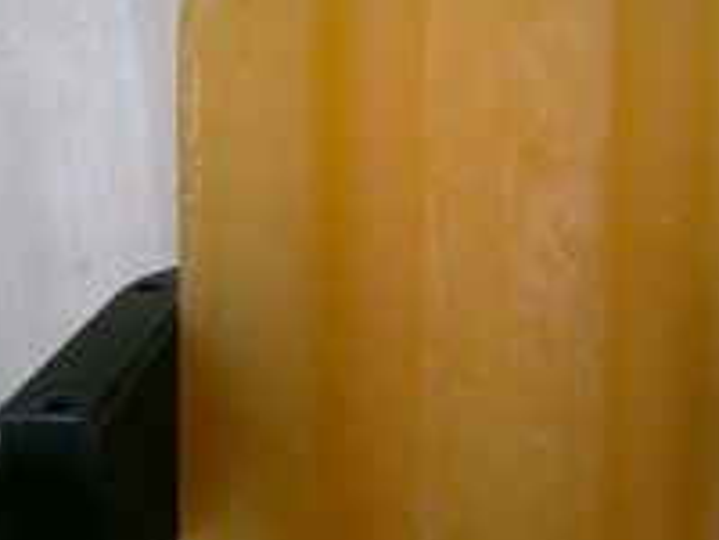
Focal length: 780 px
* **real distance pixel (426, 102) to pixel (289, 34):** 14 mm.
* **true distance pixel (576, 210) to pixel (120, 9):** 129 mm.
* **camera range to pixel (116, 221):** 171 mm.
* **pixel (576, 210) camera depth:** 70 mm.
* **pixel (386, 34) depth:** 71 mm.
